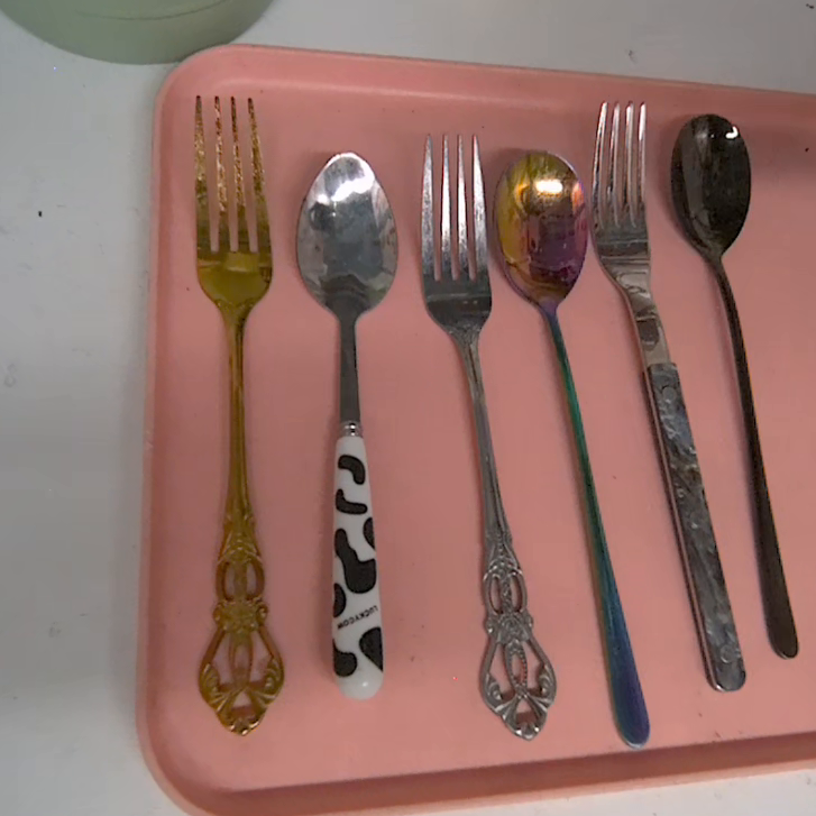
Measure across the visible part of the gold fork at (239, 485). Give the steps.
Real span ≈ 22.4 cm
Edges: (237, 101), (241, 733)
Apparent span = √((241 - 237)² + (733 - 101)²) = 632 px
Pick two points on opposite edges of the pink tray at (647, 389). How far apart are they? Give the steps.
Real span ≈ 27.7 cm
Edges: (647, 81), (647, 782)
Apparent span = 782 - 81 = 701 px
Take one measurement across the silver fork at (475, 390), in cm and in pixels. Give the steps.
Real span ≈ 21.6 cm
Edges: (442, 153), (525, 738)
Apparent span = √((525 - 442)² + (738 - 153)²) = 591 px
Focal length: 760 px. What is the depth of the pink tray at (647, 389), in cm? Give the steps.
Distance from the camera = focal length · real span / apparent span = 760 · 27.7 / 701 = 30.0 cm
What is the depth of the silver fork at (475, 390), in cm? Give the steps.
Distance from the camera = focal length · real span / apparent span = 760 · 21.6 / 591 = 27.8 cm
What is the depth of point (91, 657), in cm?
23.4
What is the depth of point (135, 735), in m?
0.23
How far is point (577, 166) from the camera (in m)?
0.32
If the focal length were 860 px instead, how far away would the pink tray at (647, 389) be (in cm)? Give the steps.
Distance from the camera = focal length · real span / apparent span = 860 · 27.7 / 701 = 34.0 cm
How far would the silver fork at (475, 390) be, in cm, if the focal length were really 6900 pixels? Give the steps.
Distance from the camera = focal length · real span / apparent span = 6900 · 21.6 / 591 = 252.2 cm
